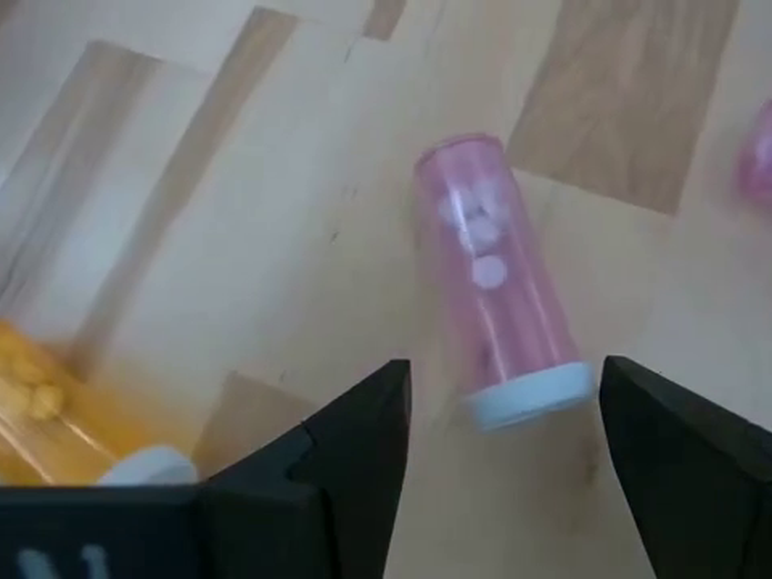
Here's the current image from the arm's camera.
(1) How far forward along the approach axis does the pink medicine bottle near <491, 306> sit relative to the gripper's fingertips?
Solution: approx. 1.9 cm
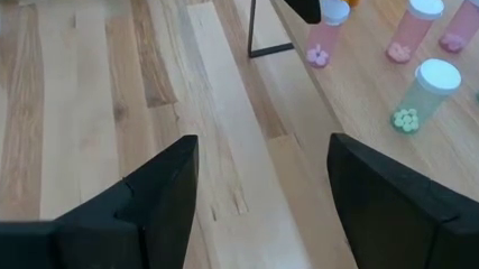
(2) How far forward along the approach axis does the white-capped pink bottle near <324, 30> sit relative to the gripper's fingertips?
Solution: approx. 19.3 cm
